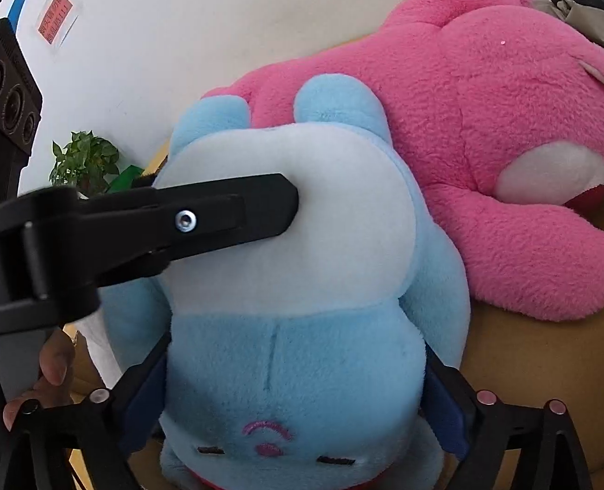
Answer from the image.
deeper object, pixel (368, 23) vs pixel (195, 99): pixel (195, 99)
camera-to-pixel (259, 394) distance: 7.5 cm
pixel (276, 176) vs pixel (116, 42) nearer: pixel (276, 176)
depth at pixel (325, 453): 7.2 cm
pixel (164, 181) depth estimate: 9.2 cm
